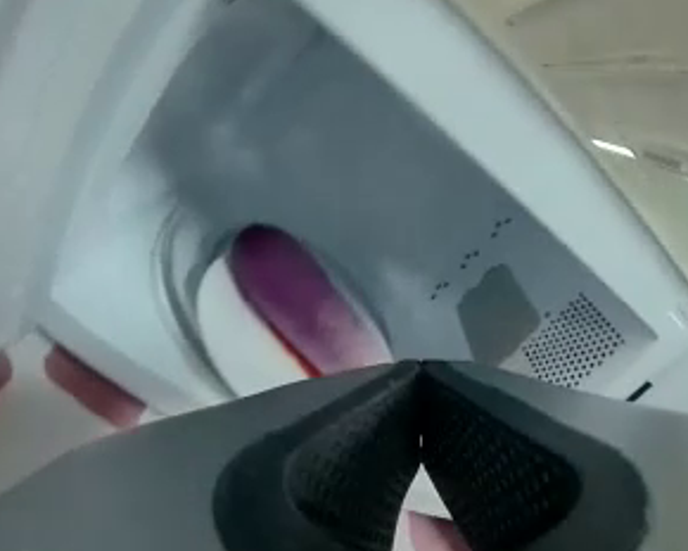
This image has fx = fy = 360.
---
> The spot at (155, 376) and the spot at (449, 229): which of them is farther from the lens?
The spot at (449, 229)
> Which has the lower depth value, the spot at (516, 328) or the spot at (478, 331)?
The spot at (516, 328)
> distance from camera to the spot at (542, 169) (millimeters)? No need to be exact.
119 mm
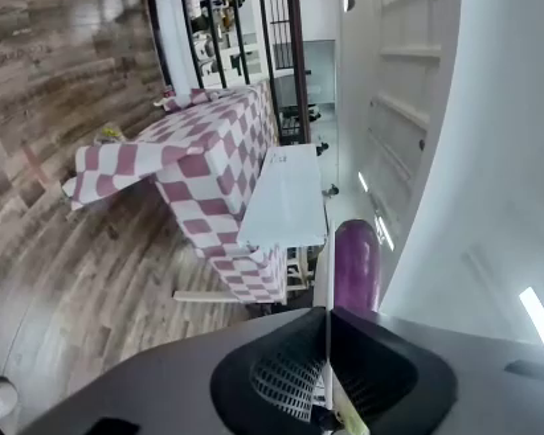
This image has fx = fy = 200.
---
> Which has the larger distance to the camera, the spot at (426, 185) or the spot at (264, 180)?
The spot at (426, 185)
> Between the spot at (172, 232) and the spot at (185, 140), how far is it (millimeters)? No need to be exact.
1073 mm
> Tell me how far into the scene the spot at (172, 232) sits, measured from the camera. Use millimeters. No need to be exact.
1416 mm
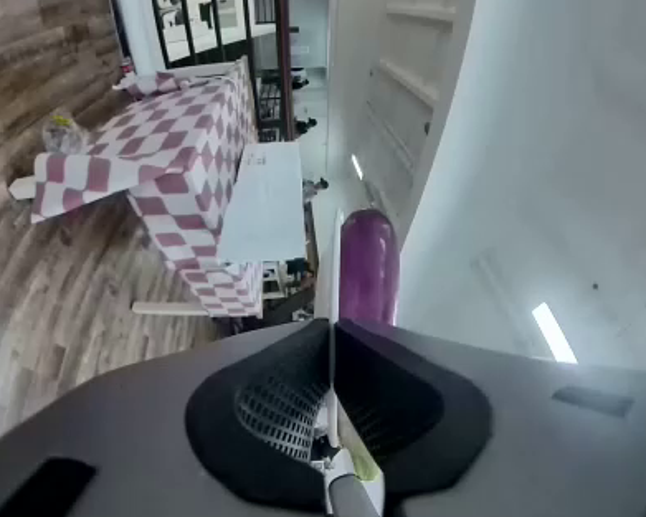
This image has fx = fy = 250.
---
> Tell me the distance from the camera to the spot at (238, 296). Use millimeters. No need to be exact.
1100 mm
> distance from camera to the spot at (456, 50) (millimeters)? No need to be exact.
1224 mm
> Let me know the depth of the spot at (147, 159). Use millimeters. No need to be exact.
485 mm
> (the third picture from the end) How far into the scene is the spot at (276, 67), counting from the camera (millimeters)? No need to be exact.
303 mm
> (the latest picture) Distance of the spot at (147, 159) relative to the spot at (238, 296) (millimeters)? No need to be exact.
729 mm
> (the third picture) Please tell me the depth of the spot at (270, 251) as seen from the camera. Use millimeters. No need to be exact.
677 mm
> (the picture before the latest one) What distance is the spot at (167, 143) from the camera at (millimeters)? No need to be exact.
475 mm
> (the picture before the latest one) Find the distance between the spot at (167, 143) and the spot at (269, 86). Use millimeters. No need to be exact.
991 mm
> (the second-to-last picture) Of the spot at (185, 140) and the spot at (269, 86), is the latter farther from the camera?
Yes
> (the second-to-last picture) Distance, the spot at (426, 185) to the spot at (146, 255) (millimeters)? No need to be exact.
2493 mm
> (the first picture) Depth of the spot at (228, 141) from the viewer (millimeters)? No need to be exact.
339 mm
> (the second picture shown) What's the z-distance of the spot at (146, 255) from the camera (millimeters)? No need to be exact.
1151 mm
